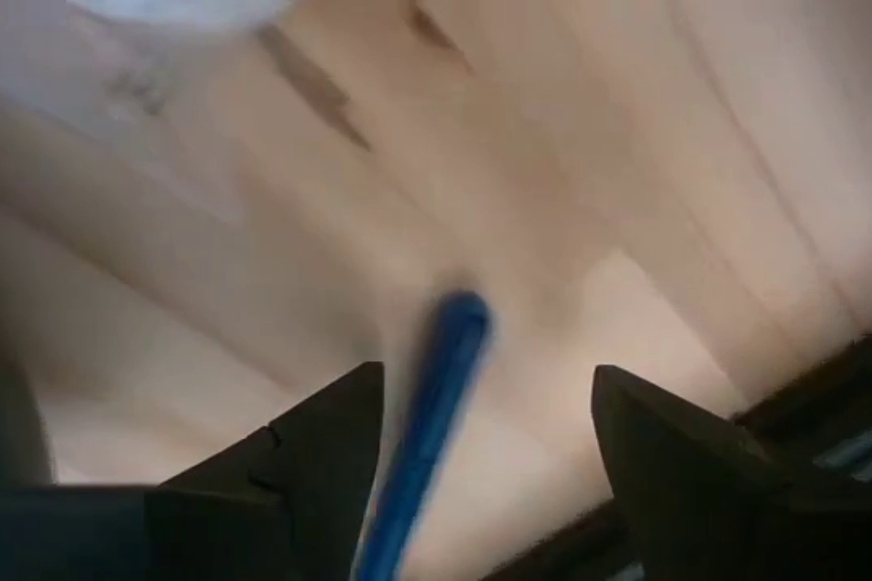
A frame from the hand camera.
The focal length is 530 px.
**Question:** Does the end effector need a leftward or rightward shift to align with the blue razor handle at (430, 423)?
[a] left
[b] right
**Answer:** [a]

